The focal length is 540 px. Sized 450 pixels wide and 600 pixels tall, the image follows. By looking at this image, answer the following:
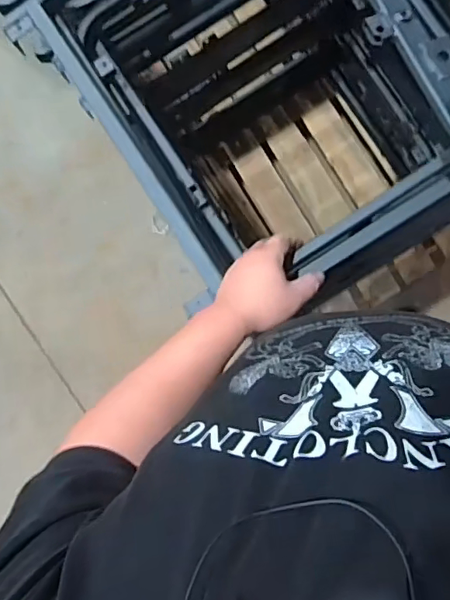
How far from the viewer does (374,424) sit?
0.983ft

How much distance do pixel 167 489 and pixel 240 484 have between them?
45 millimetres

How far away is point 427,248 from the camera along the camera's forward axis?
1338mm

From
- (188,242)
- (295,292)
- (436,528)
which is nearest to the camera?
(436,528)

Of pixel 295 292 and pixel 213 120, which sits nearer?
pixel 295 292

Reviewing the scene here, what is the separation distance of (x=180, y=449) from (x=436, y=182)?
19.72 inches

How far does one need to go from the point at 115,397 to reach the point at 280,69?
1.15m

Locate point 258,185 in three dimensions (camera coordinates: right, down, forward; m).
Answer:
(0.090, -0.297, 1.398)

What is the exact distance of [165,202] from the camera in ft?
2.22

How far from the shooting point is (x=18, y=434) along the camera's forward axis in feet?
5.02

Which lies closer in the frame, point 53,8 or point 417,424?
point 417,424

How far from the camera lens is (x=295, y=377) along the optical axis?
375mm

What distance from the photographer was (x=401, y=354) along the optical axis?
371 millimetres

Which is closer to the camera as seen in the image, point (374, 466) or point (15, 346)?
point (374, 466)

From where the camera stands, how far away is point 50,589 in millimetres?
268

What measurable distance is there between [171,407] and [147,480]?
6.82 inches

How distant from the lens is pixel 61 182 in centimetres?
168.8

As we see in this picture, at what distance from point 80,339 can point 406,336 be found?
4.382ft

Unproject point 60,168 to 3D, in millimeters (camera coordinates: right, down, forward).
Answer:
(-507, -407, 1686)

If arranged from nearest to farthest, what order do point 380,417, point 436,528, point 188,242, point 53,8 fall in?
point 436,528 < point 380,417 < point 188,242 < point 53,8

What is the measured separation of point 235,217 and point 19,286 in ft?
2.34

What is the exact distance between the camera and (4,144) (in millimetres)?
1721

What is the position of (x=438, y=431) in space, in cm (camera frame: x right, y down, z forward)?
(12.2, 7.5, 30.2)
